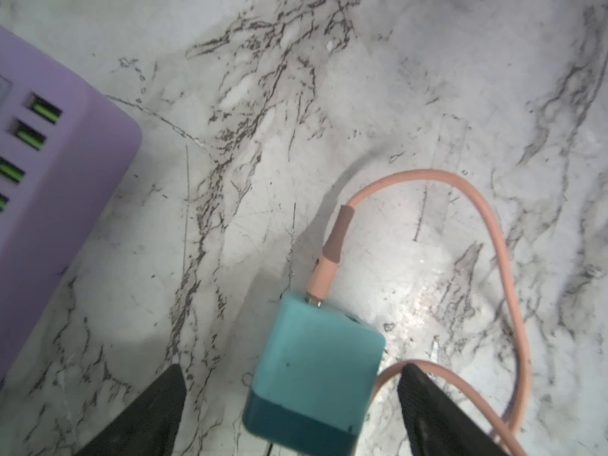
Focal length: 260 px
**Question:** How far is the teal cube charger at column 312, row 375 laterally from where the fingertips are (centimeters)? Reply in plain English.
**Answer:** About 0.8 centimetres to the right, I think.

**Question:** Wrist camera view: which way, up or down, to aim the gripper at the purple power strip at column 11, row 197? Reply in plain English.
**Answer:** It has to go up to point at the purple power strip at column 11, row 197.

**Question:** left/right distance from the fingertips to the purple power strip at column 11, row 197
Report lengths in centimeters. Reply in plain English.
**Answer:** It comes to 8.4 centimetres to the left.

